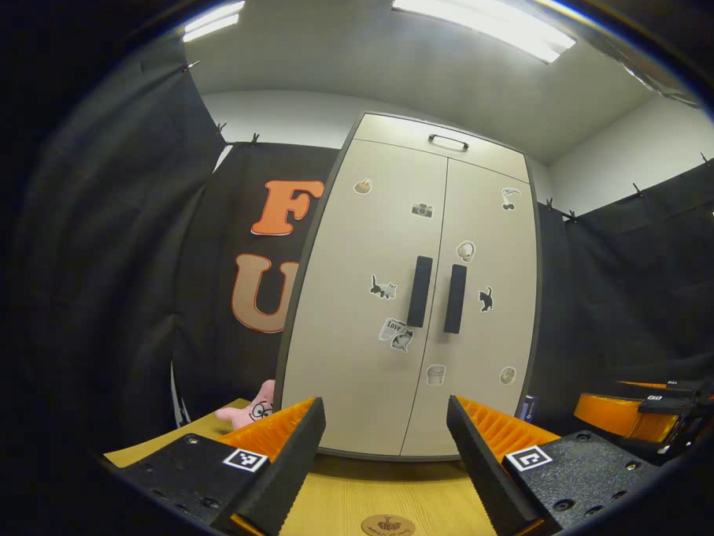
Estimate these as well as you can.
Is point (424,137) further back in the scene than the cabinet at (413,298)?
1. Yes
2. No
1. Yes
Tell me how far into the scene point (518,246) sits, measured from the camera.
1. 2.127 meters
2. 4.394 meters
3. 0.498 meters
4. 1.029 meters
3. 0.498 meters
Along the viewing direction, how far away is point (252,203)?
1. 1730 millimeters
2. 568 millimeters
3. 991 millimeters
3. 991 millimeters
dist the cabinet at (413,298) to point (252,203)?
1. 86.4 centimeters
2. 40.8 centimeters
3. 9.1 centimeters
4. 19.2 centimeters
1. 86.4 centimeters
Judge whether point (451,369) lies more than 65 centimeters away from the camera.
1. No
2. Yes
1. No
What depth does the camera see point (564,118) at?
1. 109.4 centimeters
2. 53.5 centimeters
1. 109.4 centimeters
